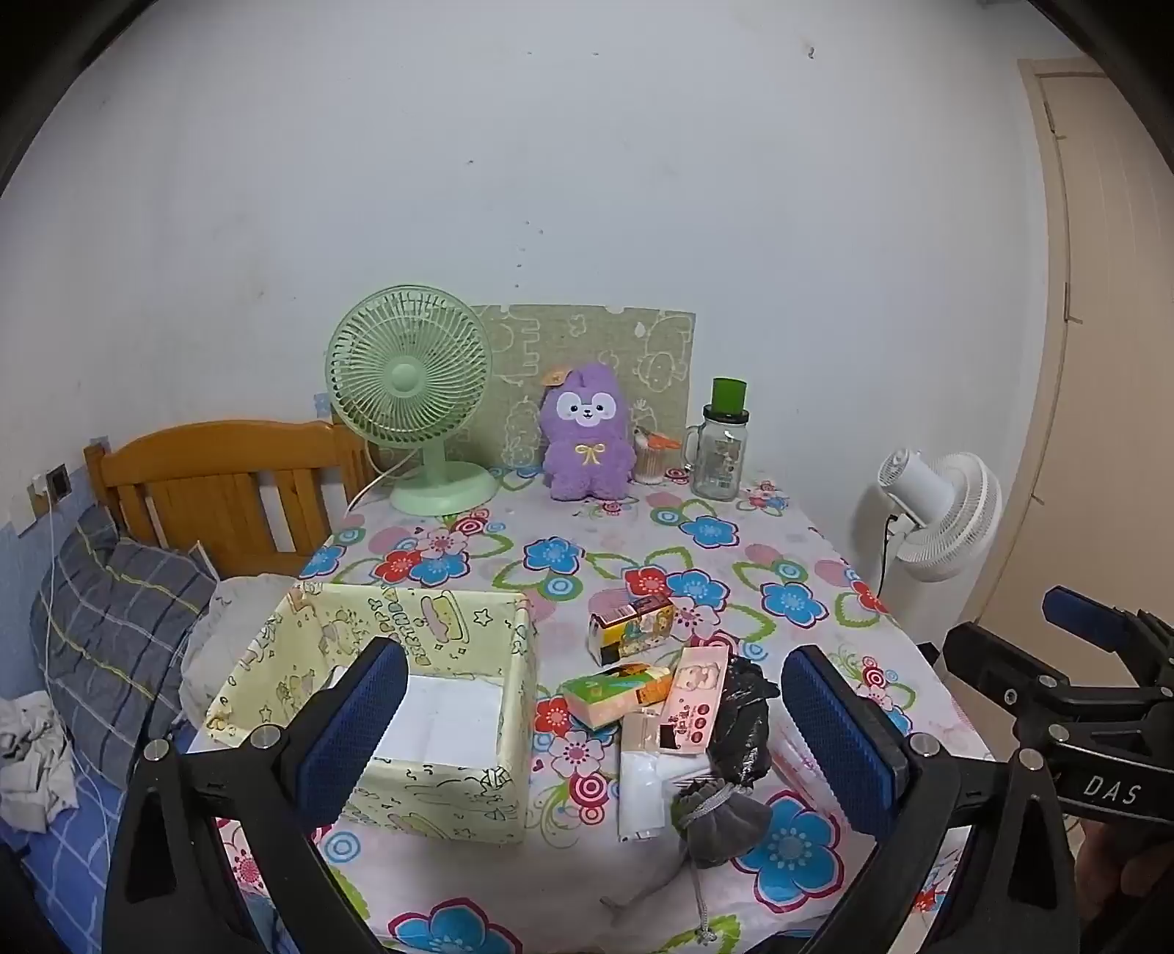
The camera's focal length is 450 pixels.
Say which is more distant from the camera: the green desk fan @ (415, 400) or the white fan @ (938, 514).
Options: the green desk fan | the white fan
Answer: the white fan
Checking: how far is the purple plush from my camera right now?
Options: 0.157 m | 0.323 m | 0.667 m | 1.376 m
Answer: 0.667 m
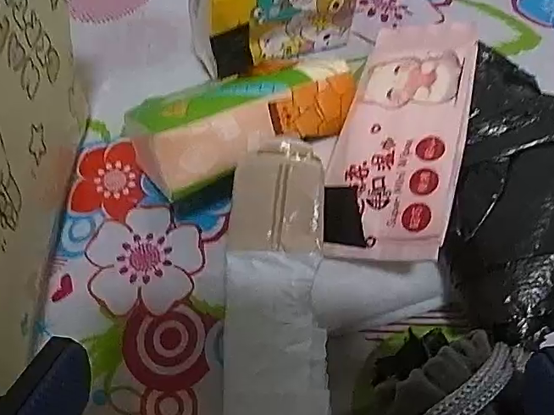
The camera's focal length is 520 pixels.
Say which is more distant from the camera: the yellow cartoon tissue pack @ (276, 13) or the pink wet-wipe pack @ (403, 145).
Options: the pink wet-wipe pack | the yellow cartoon tissue pack
Answer: the yellow cartoon tissue pack
Checking: how far is the orange-green tissue pack @ (242, 128) from my camera right now?
Options: 0.055 m | 0.111 m | 0.158 m | 0.078 m
Answer: 0.158 m
